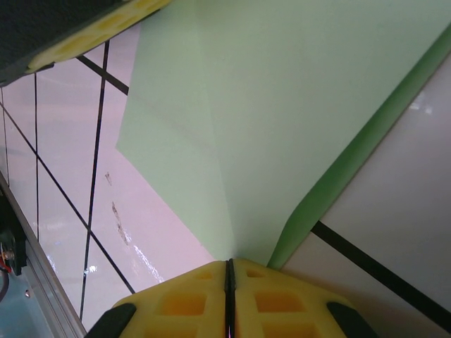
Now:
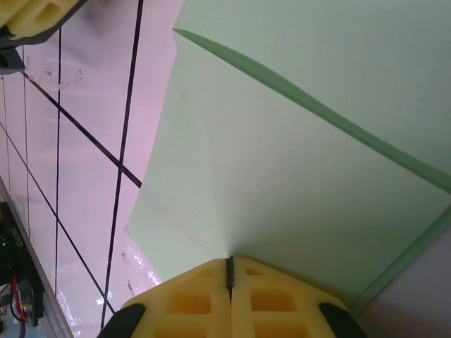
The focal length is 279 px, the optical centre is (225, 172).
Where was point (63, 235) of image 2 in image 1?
[46, 181]
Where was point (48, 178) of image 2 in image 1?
[27, 121]
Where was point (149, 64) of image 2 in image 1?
out of view
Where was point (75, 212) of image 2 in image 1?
[58, 152]
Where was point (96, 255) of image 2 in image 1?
[80, 194]
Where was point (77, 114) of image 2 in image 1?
hidden
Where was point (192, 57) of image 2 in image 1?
out of view
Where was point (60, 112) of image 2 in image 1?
hidden
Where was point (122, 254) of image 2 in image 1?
[109, 186]
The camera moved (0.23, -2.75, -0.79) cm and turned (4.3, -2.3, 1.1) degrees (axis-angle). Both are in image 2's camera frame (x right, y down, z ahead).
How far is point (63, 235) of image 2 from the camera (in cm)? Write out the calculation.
Same point in image 1: (46, 181)
Lens distortion: small
Corrected for the turn = (46, 181) rotated by (-4.3, 2.3, -1.1) degrees = (61, 205)
Disparity in y = 205 - 235 = -30 px
Pixels from centre = 205 - 172 = 33 px
Depth = (focal length · move down - pixels from centre · move ahead) / disparity = (279 · (-2.75) - 33 · (-0.79)) / (-30) = (-767.25 - (-26.07)) / (-30) = -741.18 / (-30) = 24.7 cm
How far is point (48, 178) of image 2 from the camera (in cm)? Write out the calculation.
Same point in image 1: (27, 121)
Lens distortion: small
Corrected for the turn = (27, 121) rotated by (-4.3, 2.3, -1.1) degrees = (45, 147)
Disparity in y = 147 - 178 = -31 px
Pixels from centre = 147 - 172 = -25 px
Depth = (focal length · move down - pixels from centre · move ahead) / disparity = (279 · (-2.75) - (-25) · (-0.79)) / (-31) = (-767.25 - 19.75) / (-31) = -787 / (-31) = 25.4 cm
